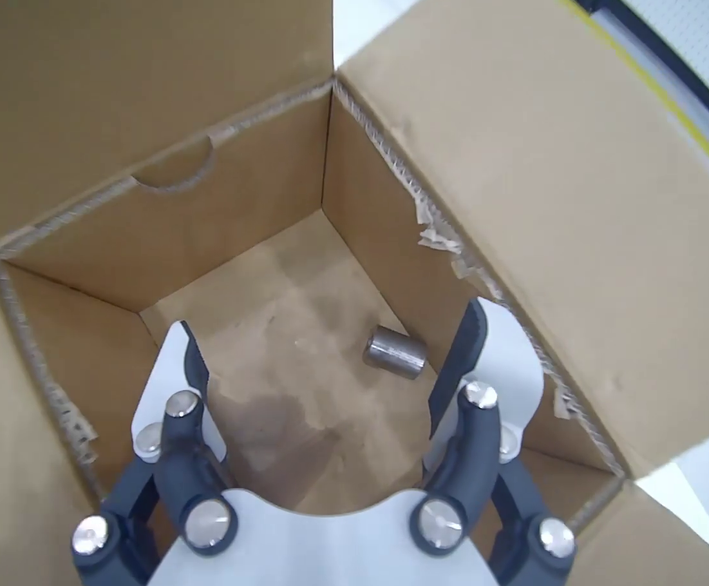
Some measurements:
Prompt: Where in the image can you see the small grey metal cylinder? (Use N/A if it's out of view.)
Response: (395, 352)

Prompt: From the camera's point of view, is the box at (225, 228) more than 36 cm away? (Use N/A if it's out of view.)
Response: No.

Prompt: Looking at this photo, what's the depth of the spot at (351, 215) in cm? Round it.
Response: Looks like 29 cm.

